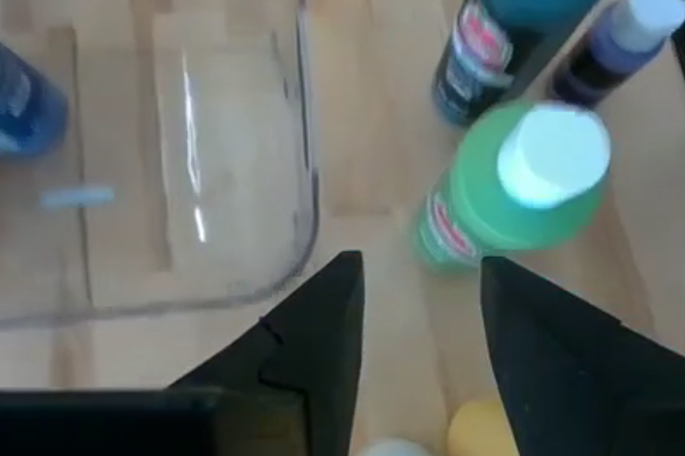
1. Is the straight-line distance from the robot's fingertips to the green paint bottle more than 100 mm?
no
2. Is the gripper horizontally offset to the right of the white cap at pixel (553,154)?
no
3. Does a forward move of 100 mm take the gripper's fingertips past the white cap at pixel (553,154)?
yes
